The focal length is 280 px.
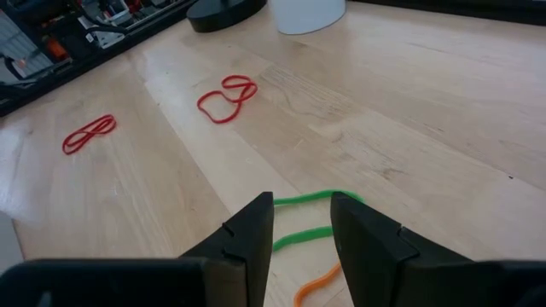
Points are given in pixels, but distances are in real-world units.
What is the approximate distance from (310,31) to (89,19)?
446 millimetres

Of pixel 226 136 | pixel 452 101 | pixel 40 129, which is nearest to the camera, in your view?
pixel 452 101

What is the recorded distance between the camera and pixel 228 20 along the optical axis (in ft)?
1.51

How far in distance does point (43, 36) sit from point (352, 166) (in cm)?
64.9

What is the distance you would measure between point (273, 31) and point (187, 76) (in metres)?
0.14

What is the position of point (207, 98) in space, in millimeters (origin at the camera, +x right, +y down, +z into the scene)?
(-78, -67, 324)

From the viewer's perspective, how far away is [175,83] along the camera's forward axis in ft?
1.24

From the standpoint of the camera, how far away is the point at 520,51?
0.725ft

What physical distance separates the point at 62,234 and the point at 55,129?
23.6 cm

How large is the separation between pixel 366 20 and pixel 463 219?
275mm

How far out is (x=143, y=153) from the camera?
286 millimetres

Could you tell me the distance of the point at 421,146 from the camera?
189mm

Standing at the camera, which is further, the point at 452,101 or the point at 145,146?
the point at 145,146

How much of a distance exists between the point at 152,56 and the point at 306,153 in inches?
15.85

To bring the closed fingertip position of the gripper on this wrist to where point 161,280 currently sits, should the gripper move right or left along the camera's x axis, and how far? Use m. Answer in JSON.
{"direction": "left", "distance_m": 0.025}

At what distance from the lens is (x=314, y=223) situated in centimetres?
17.4

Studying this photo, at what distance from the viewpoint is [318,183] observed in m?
0.19

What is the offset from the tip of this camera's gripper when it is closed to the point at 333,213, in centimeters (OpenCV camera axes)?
(1.1, 0.3, -0.7)

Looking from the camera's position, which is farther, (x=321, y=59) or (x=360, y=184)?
(x=321, y=59)

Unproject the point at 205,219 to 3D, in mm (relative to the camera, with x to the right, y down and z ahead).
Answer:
(-51, 47, 203)

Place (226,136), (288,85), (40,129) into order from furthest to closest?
(40,129)
(288,85)
(226,136)

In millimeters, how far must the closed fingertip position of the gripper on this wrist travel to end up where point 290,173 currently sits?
99

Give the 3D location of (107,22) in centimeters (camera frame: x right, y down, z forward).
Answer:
(-33.9, -27.0, 55.5)

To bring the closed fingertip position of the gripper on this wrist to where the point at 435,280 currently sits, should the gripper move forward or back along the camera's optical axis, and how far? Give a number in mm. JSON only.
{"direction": "back", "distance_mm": 62}

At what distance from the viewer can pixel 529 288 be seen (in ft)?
0.12

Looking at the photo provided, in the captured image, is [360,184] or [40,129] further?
[40,129]

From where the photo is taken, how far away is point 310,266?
157mm
